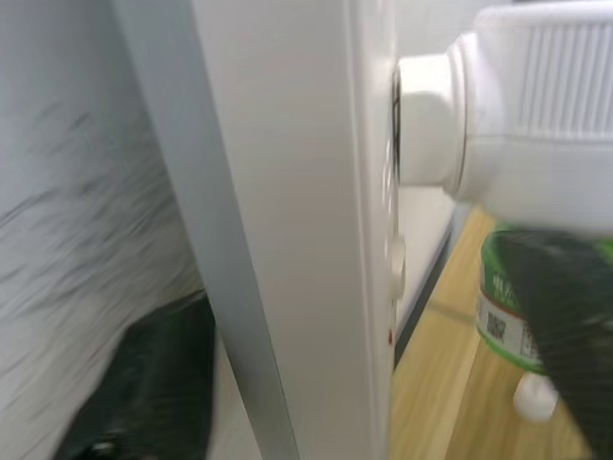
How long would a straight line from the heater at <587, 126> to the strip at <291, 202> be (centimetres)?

Approximately 5.0 cm.

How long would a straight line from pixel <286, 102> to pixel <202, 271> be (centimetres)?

Approximately 2.9 cm.

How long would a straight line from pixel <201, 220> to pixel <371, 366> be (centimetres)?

Approximately 3.9 cm.

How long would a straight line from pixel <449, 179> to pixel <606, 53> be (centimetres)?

Approximately 3.1 cm.

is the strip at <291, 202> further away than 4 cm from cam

Yes.

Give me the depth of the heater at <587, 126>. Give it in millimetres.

Approximately 76 mm.

